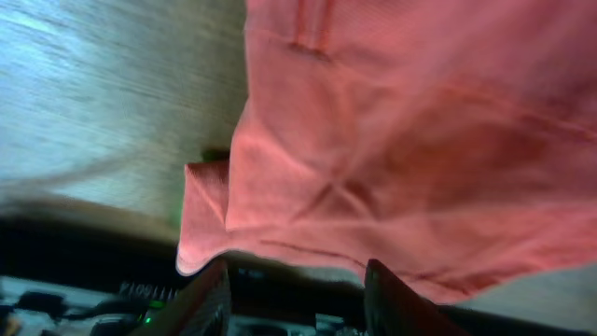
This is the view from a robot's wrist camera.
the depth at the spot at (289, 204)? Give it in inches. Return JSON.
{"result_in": 5.1}
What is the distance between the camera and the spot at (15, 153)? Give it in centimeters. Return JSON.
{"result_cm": 12.7}
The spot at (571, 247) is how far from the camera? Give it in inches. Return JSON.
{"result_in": 6.1}
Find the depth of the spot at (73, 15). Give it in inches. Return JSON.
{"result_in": 3.4}
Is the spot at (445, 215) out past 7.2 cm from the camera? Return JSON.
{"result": true}
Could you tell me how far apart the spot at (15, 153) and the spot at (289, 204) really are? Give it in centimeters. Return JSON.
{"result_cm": 11.8}
